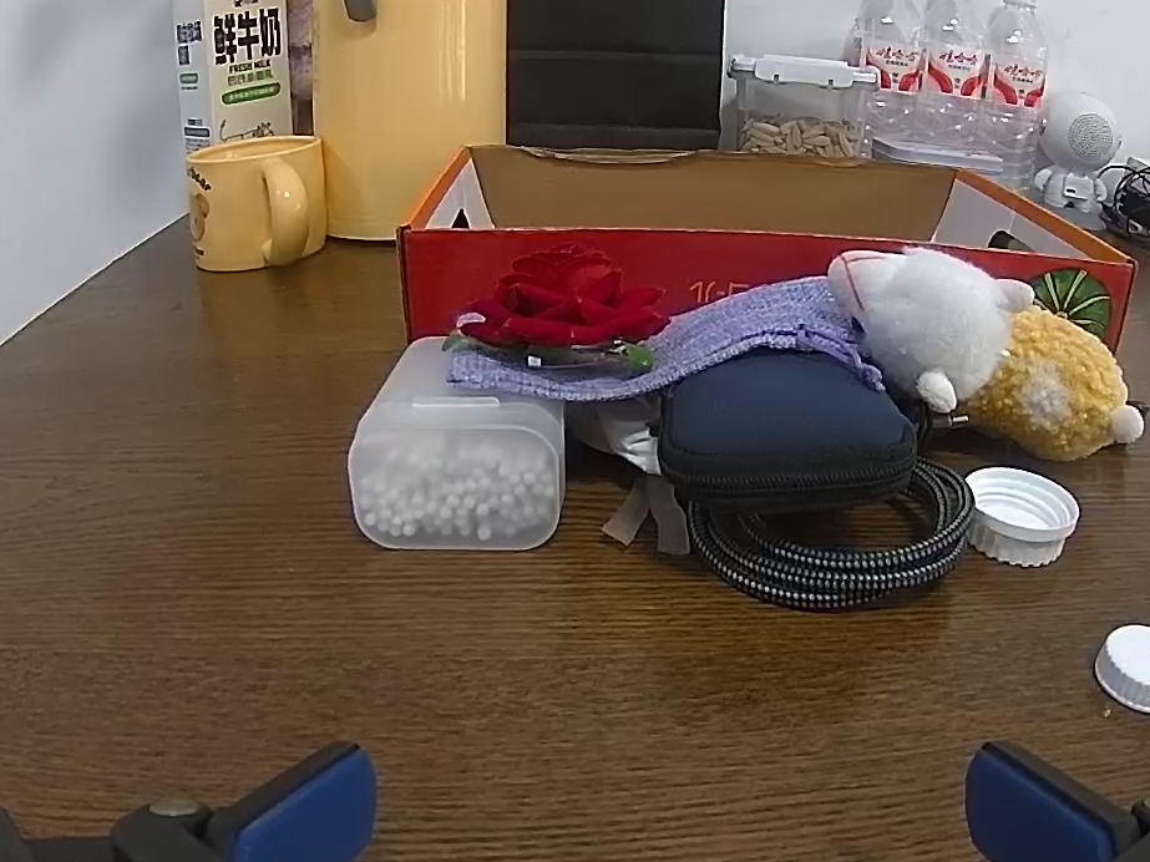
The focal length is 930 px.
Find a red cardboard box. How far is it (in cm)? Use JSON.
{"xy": [508, 203], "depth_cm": 55.8}
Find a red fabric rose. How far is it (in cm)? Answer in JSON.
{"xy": [557, 298], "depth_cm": 27.6}
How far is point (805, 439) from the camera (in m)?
0.248
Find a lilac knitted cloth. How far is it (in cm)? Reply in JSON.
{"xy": [793, 315], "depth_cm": 30.1}
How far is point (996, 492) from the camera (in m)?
0.300
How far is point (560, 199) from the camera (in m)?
0.561
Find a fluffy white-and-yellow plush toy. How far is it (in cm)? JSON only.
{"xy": [959, 338], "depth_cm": 27.8}
